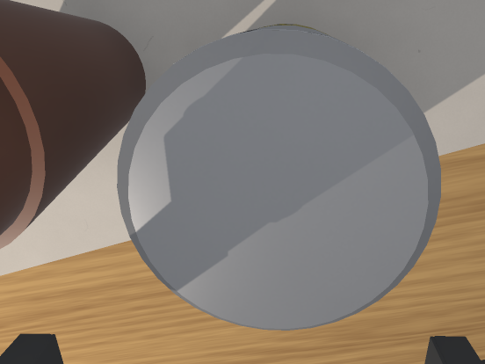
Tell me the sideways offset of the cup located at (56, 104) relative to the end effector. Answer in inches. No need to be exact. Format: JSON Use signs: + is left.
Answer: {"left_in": 2}
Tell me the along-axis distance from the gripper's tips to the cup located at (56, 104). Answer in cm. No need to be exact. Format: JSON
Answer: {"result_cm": 2}
